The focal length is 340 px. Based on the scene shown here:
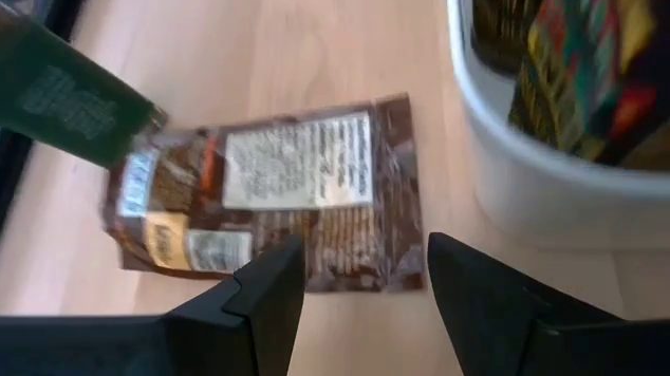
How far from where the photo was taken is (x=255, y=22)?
19.5 cm

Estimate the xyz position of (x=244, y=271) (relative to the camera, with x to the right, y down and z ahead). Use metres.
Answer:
(-0.020, 0.019, 0.077)

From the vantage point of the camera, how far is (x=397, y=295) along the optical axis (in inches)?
4.75

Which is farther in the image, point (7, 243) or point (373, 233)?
point (7, 243)

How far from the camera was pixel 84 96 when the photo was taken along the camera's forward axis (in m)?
0.15

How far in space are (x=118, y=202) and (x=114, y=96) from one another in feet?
0.19

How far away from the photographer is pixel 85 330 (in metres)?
0.04

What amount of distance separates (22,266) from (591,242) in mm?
266

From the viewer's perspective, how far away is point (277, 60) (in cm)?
17.9

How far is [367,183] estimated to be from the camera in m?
0.14

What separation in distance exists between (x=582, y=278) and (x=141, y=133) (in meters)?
0.20

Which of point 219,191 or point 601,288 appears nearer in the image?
point 601,288

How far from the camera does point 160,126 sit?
18.8 cm

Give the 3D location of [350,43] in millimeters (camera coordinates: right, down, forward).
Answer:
(8, -70, 167)

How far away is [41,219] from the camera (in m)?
0.20

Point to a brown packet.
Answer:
[271,199]

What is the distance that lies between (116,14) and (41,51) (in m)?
0.14
